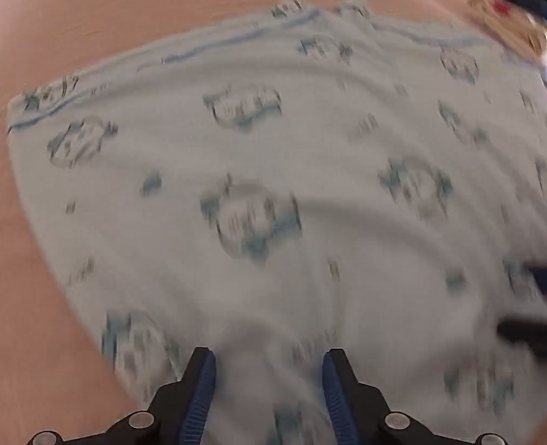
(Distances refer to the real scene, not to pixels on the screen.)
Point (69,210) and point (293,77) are 15cm apart.
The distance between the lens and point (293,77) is 20cm.
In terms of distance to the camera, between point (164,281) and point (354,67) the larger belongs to point (354,67).
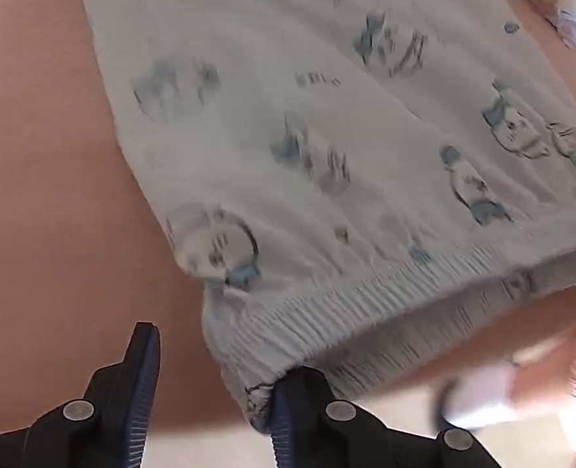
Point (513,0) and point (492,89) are 25cm apart.
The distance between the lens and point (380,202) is 16cm.
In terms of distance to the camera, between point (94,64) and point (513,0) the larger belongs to point (513,0).
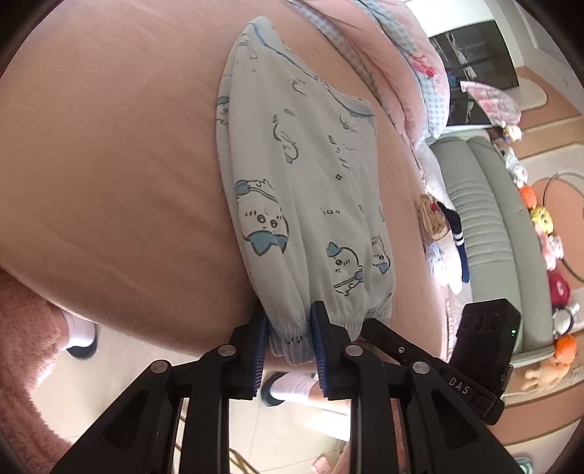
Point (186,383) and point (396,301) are 27cm apart.
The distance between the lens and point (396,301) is 27cm.
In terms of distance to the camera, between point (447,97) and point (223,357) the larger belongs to point (447,97).
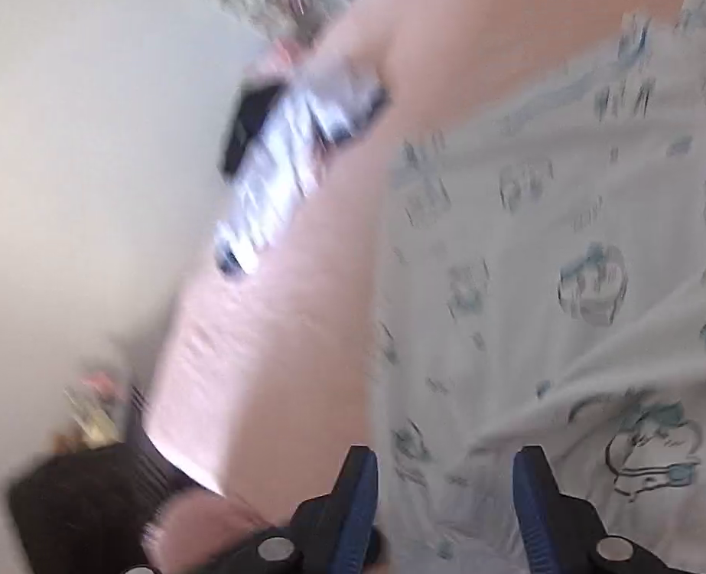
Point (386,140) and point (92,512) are 40cm apart.
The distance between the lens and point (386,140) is 45cm.
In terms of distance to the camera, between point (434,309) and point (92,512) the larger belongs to point (434,309).
